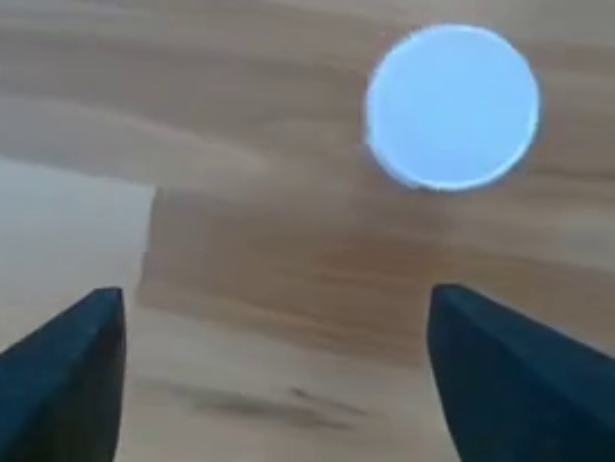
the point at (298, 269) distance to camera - 18.9 cm
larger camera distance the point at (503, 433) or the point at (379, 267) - the point at (379, 267)
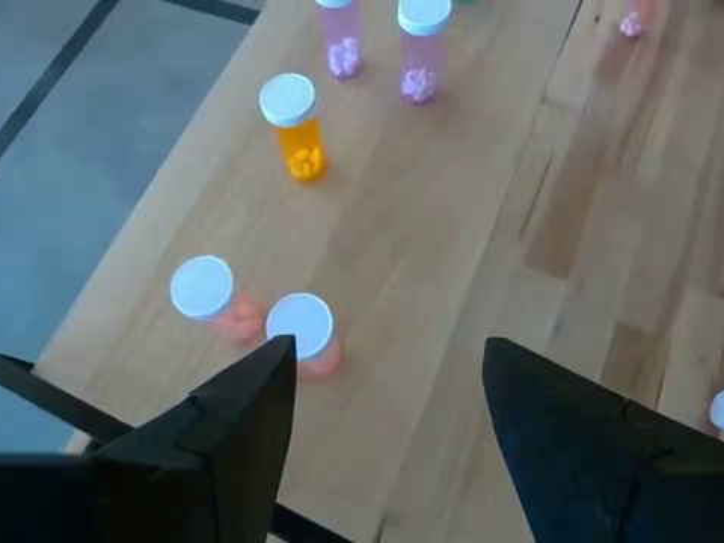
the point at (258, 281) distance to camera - 26.0 cm
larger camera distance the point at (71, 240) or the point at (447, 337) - the point at (71, 240)
